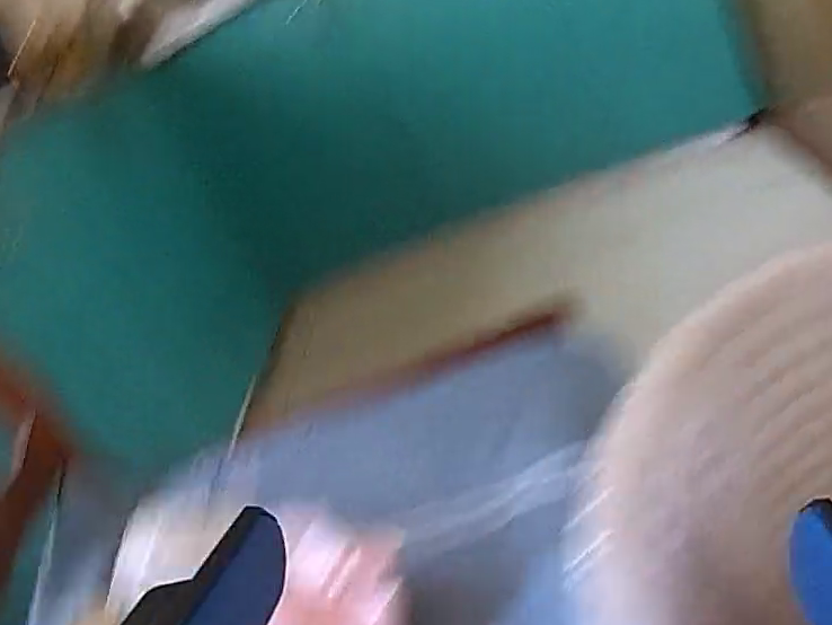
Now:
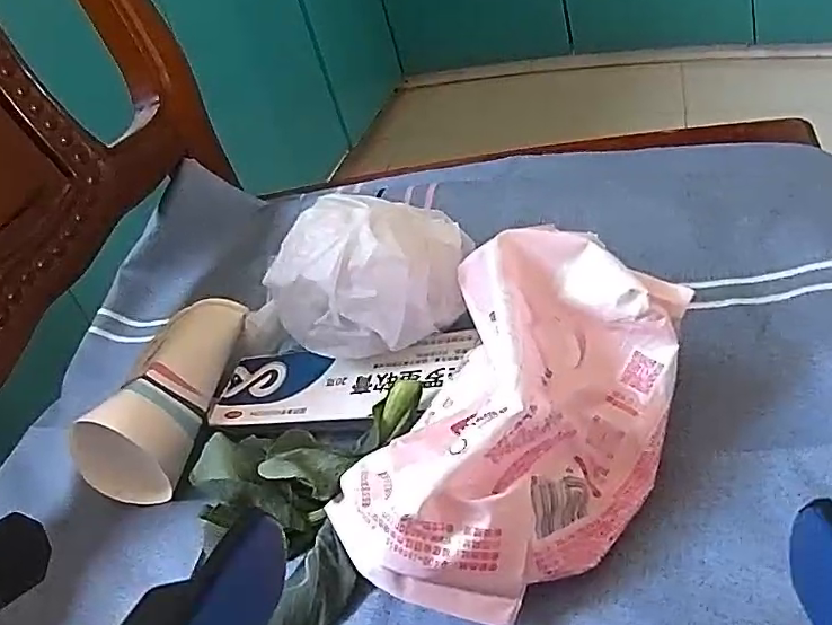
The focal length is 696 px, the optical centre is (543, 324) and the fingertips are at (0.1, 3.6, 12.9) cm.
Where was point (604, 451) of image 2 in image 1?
out of view
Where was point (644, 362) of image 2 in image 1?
[362, 617]
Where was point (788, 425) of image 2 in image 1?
out of view
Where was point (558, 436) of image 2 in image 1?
out of view
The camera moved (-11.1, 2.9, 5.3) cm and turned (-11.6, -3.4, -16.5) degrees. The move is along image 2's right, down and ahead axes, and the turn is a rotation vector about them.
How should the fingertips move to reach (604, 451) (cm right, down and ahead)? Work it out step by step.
Same point in image 1: out of view, so can't triangulate
Estimated depth ~ 21.1 cm
Right of the camera = (x - centre x) * depth / focal length = (604 - 543) * 21.1 / 696 = 1.8 cm
Down from the camera = (y - centre y) * depth / focal length = (451 - 324) * 21.1 / 696 = 3.9 cm
Offset = (right, down, depth) - fingertips = (1.8, 3.9, 21.1) - (0.1, 3.6, 12.9) = (1.7, 0.3, 8.2) cm
Between the fingers? no
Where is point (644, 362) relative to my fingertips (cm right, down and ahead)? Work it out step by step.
Same point in image 1: (362, 617)
Lens distortion: too large to triangulate
Estimated depth ~ 22.1 cm
Right of the camera = (x - centre x) * depth / focal length = (644 - 543) * 22.1 / 696 = 3.2 cm
Down from the camera = (y - centre y) * depth / focal length = (362 - 324) * 22.1 / 696 = 1.2 cm
Offset = (right, down, depth) - fingertips = (3.2, 1.2, 22.1) - (0.1, 3.6, 12.9) = (3.1, -2.4, 9.2) cm
Between the fingers? no
